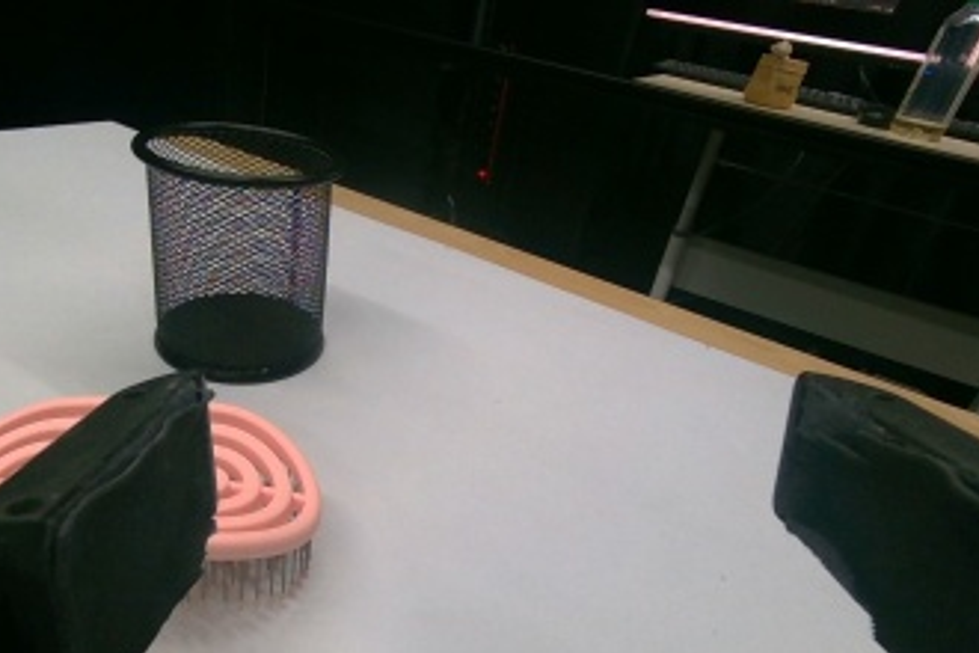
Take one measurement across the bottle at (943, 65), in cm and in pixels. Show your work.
True size ≈ 7.7 cm
Edge pixels: (927, 57), (971, 80)
Size in the image = √((971 − 927)² + (80 − 57)²) = 50 px
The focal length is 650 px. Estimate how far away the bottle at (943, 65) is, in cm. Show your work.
Distance = focal length × true size / size in the image = 650 × 7.7 / 50 = 100.1 cm
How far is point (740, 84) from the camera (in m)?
1.307
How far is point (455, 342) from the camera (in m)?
0.365
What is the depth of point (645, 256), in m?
1.690
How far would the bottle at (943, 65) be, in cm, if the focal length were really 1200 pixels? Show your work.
Distance = focal length × true size / size in the image = 1200 × 7.7 / 50 = 184.8 cm
